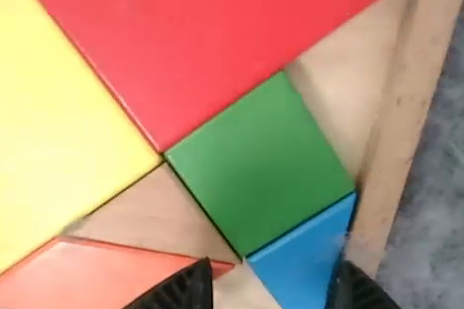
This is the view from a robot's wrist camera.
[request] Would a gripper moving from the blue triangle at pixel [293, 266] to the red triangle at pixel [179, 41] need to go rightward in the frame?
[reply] no
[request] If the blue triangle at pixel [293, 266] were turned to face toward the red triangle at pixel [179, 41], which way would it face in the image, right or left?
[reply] left
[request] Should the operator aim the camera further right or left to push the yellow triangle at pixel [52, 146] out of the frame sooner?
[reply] right
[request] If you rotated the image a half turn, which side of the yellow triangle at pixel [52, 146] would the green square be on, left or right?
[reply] left
